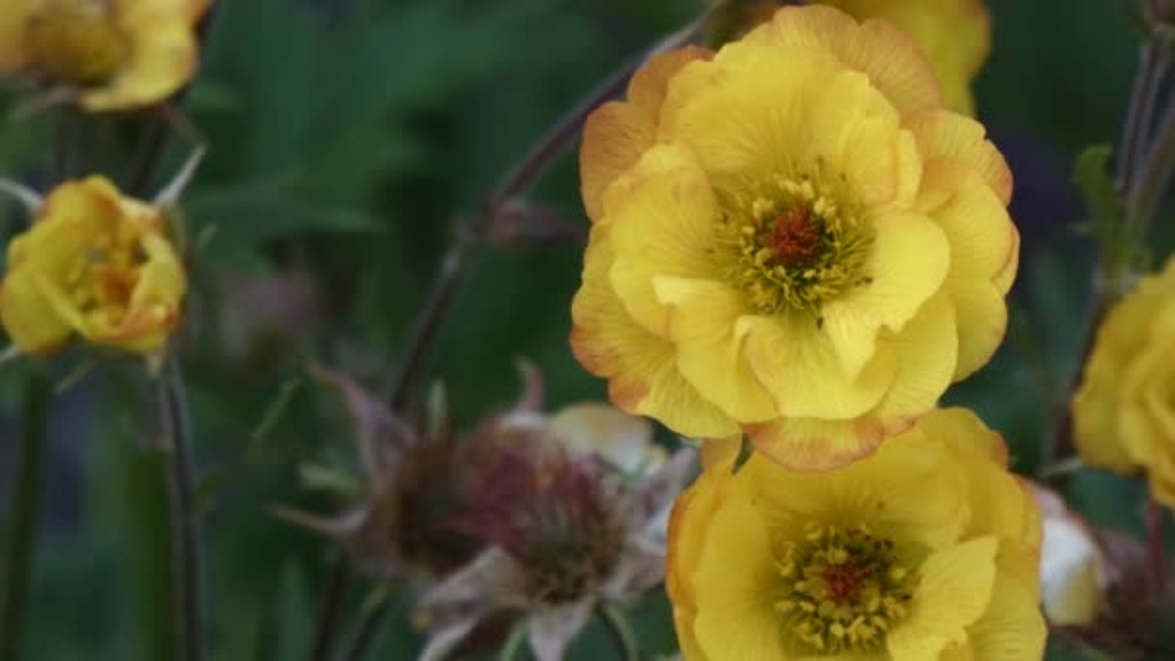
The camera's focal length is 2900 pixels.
In this image, the depth of the yellow petal with orange blush at pixel 872,493 is roughly 263 millimetres.
Measured in 3D, the distance from the yellow flower petal at pixel 973,258 to the orange flower center at pixel 843,590 is 35 millimetres.
The orange flower center at pixel 843,590 appears at a camera distance of 264 millimetres.
The picture puts the flower head center disc at pixel 793,242 at a depth of 266 millimetres.
